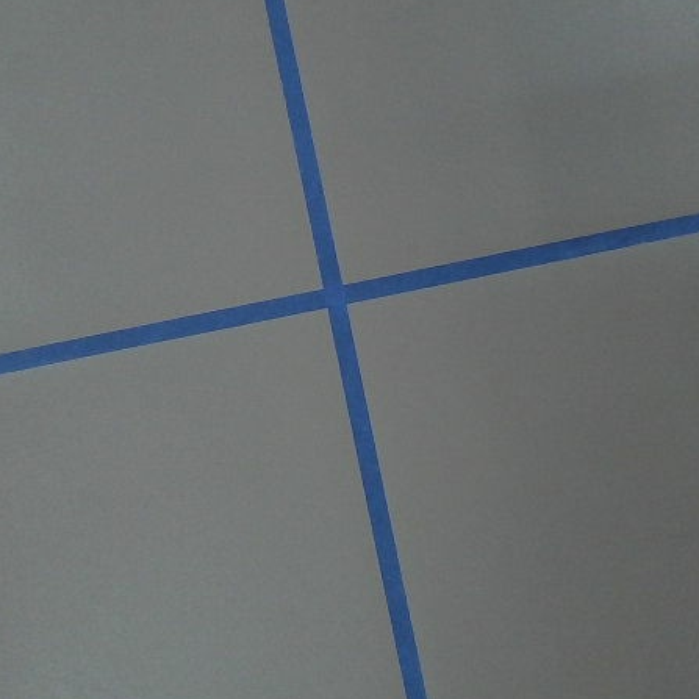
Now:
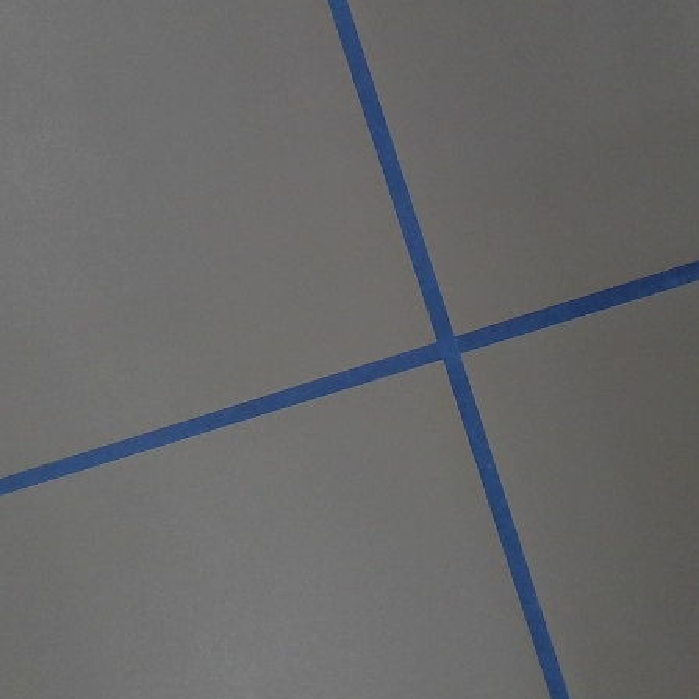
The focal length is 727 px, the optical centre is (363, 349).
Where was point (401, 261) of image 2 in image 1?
[294, 202]
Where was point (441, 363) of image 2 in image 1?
[326, 312]
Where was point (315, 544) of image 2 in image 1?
[162, 503]
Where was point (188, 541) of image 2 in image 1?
[13, 490]
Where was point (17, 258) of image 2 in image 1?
out of view
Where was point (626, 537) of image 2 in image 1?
[500, 516]
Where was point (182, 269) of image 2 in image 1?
[53, 182]
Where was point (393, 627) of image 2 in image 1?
[239, 605]
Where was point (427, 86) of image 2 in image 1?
[340, 30]
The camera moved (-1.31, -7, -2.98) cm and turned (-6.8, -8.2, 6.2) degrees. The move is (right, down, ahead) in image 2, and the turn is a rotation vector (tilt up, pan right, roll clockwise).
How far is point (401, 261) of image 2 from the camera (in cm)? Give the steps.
Same point in image 1: (294, 202)
Lens distortion: small
With the camera's turn undone = (294, 202) rotated by (6.8, 8.2, -6.2) degrees = (377, 114)
Shift in y = 114 - 261 = -147 px
Pixels from centre = 114 - 349 = -235 px
Depth = (focal length × move down - pixels from centre × move ahead) / shift = (727 × (-7) - (-235) × (-2.98)) / (-147) = (-5089 - 700.3) / (-147) = -5789.3 / (-147) = 39.4 cm
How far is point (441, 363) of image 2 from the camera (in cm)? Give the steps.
Same point in image 1: (326, 312)
Lens distortion: small
With the camera's turn undone = (326, 312) rotated by (6.8, 8.2, -6.2) degrees = (422, 223)
Shift in y = 223 - 363 = -140 px
Pixels from centre = 223 - 349 = -126 px
Depth = (focal length × move down - pixels from centre × move ahead) / shift = (727 × (-7) - (-126) × (-2.98)) / (-140) = (-5089 - 375.48) / (-140) = -5464.48 / (-140) = 39.0 cm
